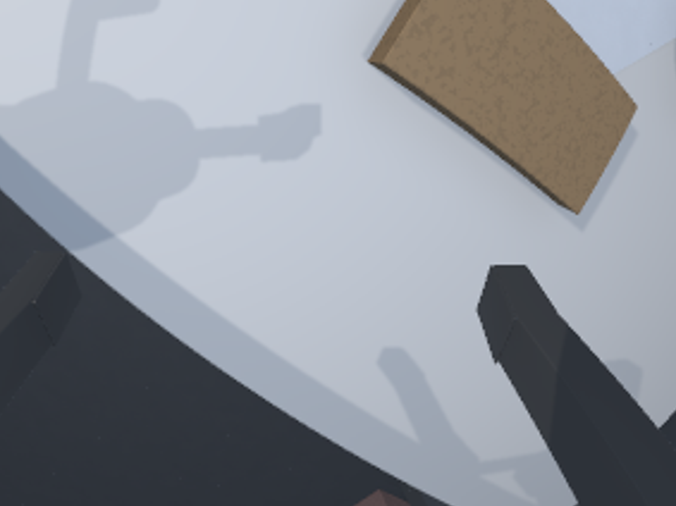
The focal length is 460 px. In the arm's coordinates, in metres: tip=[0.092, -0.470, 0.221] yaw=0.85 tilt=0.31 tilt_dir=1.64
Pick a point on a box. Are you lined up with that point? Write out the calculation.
Box: pixel (507, 70)
Where the gripper would land: (237, 157)
Gap right in the image ≈ 0.137 m
Gap up in the image ≈ 0.051 m
Image right, in the arm's axes = (cos(yaw), sin(yaw)) = (cos(0.85), sin(0.85)) = (0.660, 0.751)
Image up, in the arm's axes = (-sin(yaw), cos(yaw)) = (-0.751, 0.660)
Move = gap right × image right + gap up × image up = 0.137 × (0.660, 0.751) + 0.051 × (-0.751, 0.660) = (0.052, 0.137) m
Goal = tip + move = (0.092, -0.470) + (0.052, 0.137) = (0.144, -0.333) m
Length of the move = √(0.052² + 0.137²) = 0.147 m
Lined up (within 0.02 m)? 0.147 ≥ 0.02, so no
